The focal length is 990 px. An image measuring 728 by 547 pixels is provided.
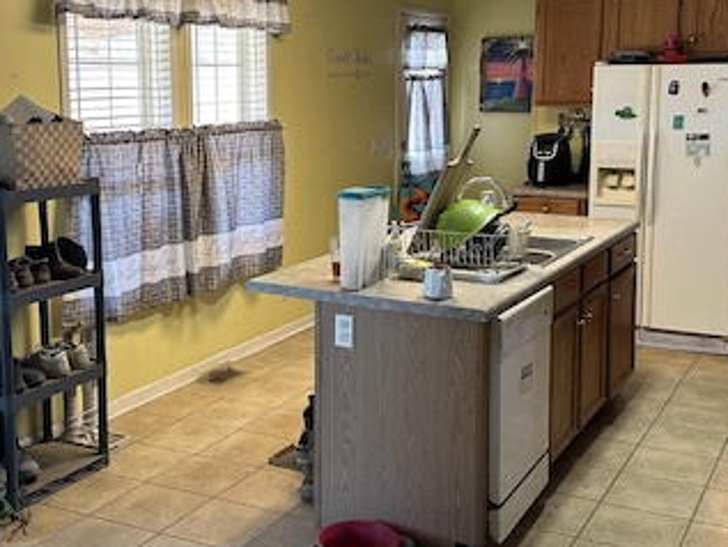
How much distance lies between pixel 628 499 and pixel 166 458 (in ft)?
6.05

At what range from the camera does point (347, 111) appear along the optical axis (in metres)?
6.37

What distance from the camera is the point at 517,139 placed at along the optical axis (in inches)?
295

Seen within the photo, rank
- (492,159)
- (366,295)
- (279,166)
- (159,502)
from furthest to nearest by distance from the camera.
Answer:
1. (492,159)
2. (279,166)
3. (159,502)
4. (366,295)

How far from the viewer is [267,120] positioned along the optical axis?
5.48m

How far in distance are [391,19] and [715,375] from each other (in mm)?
3150

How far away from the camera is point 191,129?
4838mm

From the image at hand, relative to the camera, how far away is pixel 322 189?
20.4ft

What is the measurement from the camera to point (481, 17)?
7.50 metres

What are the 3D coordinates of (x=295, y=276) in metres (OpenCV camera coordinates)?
(-0.24, 0.01, 3.44)

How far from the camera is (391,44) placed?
6799 millimetres

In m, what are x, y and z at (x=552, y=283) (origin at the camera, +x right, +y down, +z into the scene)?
(0.68, 0.03, 3.63)

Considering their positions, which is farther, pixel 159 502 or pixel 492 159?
pixel 492 159

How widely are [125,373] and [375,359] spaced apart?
1.87 metres

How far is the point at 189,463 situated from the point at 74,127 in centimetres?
144

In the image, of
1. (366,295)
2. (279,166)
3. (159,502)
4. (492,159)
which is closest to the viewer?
(366,295)

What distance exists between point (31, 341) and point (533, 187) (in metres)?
3.45

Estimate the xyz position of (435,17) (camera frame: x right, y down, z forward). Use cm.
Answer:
(53, -191, 729)

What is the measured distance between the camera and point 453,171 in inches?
146

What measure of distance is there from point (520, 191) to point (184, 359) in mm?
2453

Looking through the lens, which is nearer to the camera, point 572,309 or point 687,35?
point 572,309

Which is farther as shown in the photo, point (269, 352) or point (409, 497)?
point (269, 352)

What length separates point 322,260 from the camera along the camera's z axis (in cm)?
377
